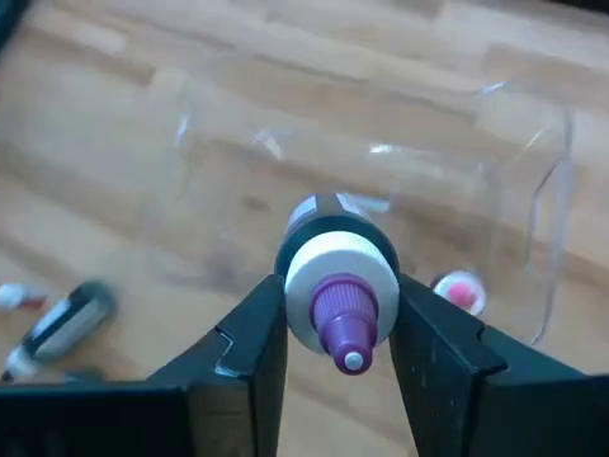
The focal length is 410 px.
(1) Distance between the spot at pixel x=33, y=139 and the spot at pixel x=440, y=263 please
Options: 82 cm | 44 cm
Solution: 44 cm
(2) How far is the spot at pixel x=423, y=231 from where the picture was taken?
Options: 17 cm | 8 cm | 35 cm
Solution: 35 cm
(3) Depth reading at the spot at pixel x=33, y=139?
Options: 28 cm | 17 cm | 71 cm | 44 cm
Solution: 44 cm
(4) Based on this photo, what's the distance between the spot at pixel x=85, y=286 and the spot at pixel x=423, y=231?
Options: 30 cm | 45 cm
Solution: 30 cm
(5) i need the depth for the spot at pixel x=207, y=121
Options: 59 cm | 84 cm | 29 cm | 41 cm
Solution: 41 cm
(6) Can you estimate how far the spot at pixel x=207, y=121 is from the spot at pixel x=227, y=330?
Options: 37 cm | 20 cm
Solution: 37 cm
